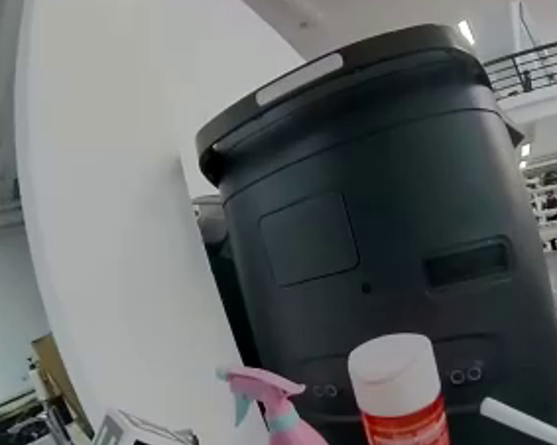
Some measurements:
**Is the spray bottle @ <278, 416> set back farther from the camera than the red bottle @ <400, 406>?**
Yes

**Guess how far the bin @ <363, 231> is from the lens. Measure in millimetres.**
Close to 425 mm.

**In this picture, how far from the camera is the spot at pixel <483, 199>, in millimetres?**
354 mm from the camera.

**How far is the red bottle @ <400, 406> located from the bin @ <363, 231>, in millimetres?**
I'd say 300 mm.

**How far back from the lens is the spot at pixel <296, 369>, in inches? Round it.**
It's 19 in away.

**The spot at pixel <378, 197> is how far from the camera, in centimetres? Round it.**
Roughly 42 cm.

